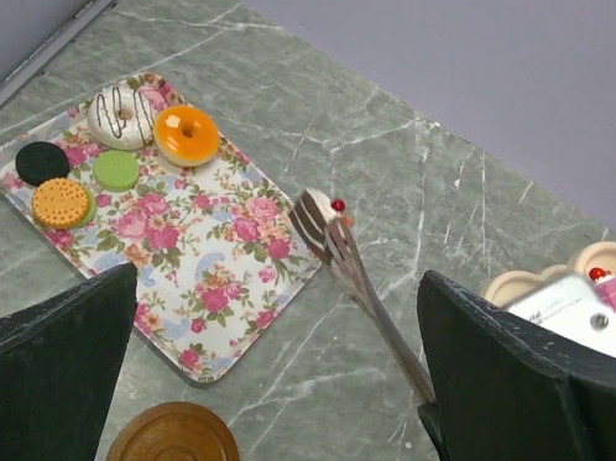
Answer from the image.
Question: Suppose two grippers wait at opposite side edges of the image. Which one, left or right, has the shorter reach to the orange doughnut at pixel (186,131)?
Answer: left

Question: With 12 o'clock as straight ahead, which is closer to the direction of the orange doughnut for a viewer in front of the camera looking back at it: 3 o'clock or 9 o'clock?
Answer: 3 o'clock

